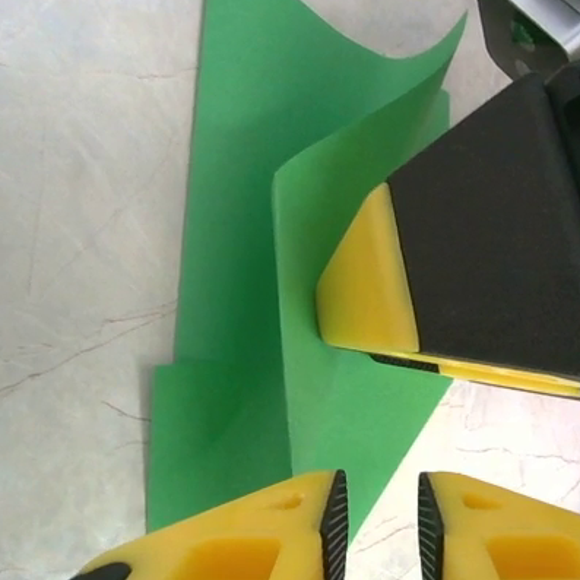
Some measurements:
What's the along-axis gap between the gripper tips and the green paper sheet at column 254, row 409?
0.047 metres in the pointing direction.

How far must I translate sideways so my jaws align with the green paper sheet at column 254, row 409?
0.031 metres to the left or so.

